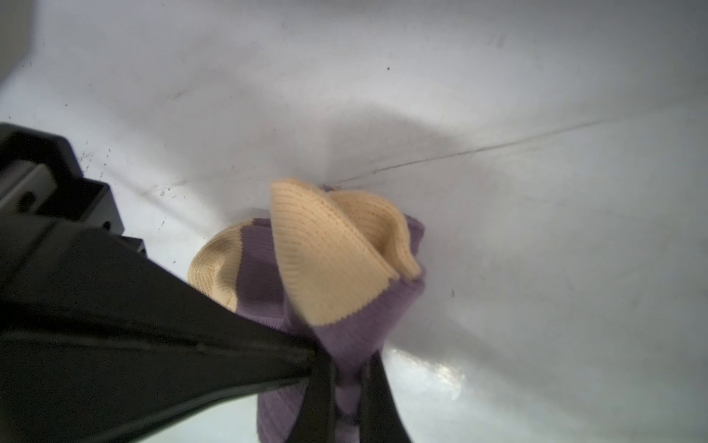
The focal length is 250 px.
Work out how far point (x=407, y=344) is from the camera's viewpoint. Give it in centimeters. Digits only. 11.5
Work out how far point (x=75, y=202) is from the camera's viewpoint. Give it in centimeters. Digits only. 8.1
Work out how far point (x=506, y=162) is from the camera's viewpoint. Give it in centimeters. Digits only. 9.6
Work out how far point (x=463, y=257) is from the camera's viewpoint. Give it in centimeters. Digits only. 10.3
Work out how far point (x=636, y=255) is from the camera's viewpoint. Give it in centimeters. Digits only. 8.4
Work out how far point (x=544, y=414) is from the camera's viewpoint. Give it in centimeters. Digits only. 9.7
